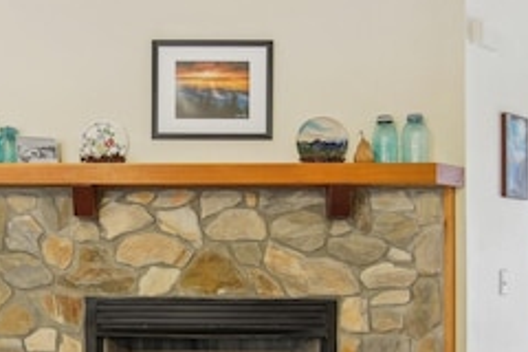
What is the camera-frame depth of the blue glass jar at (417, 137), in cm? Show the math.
Edges: (416, 112), (415, 163)
Real size across the line of sight ≈ 20.1 cm
Size in the image = √((416 - 415)² + (163 - 112)²) = 51 px
Focal length ≈ 860 px
Depth = focal length · real size / size in the image = 860 · 20.1 / 51 = 338.9 cm
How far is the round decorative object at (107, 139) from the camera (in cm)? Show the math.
Edges: (79, 145), (129, 145)
Real size across the line of sight ≈ 20.2 cm
Size in the image = 129 - 79 = 50 px
Depth = focal length · real size / size in the image = 860 · 20.2 / 50 = 347.4 cm
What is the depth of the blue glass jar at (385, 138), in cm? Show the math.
Edges: (384, 114), (385, 163)
Real size across the line of sight ≈ 19.5 cm
Size in the image = √((385 - 384)² + (163 - 114)²) = 49 px
Depth = focal length · real size / size in the image = 860 · 19.5 / 49 = 342.2 cm
